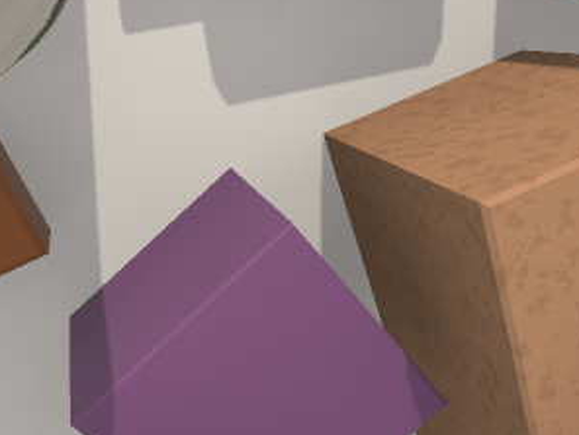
the cube located at (241, 365) depth: 10 cm.
pixel (308, 361) camera range: 11 cm.
measured distance the cube located at (241, 365) to pixel (87, 336): 3 cm.
camera proximity pixel (427, 334) vs pixel (425, 169): Pixel (425, 169).
pixel (87, 336) camera depth: 12 cm.
